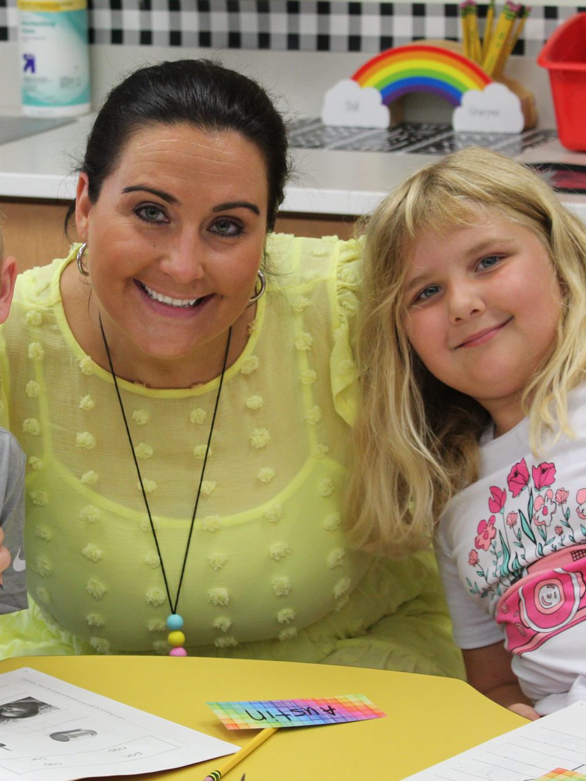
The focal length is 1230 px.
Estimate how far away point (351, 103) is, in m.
2.568
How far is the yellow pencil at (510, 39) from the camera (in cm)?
250.2
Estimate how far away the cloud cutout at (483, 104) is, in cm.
248.2
